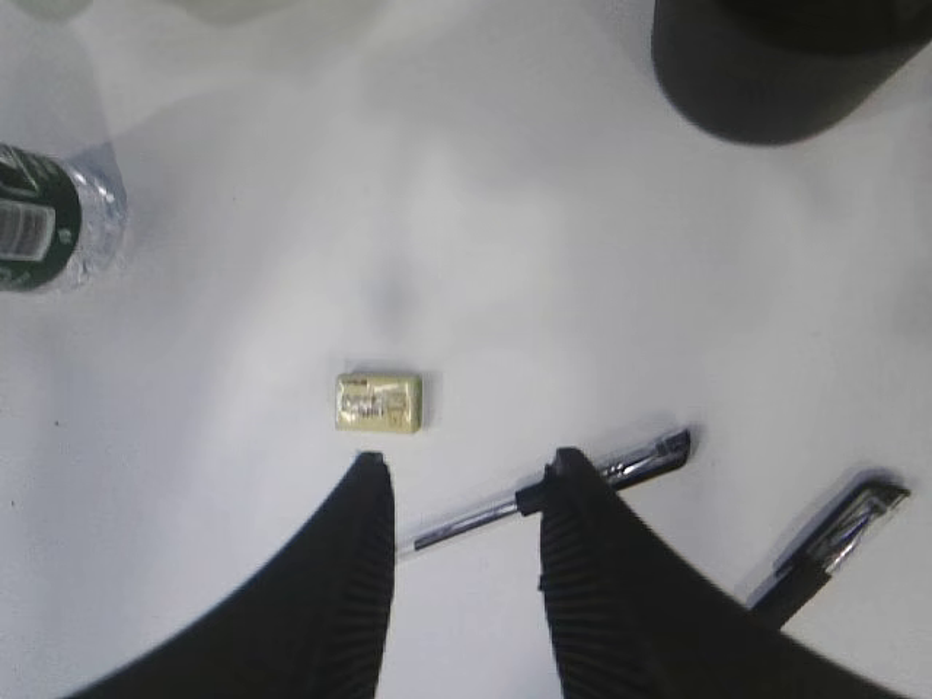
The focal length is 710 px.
How wide does the hand have to open to take the eraser seen at <379, 402>? 2.4 centimetres.
What's the real length of the eraser seen at <379, 402>, longest dimension? 3.7 centimetres.
How far into the scene is the eraser seen at <379, 402>, counting from the camera? 28.7 centimetres.
Let me know the depth of the bottle seen at <45, 219>. 25.9 centimetres.
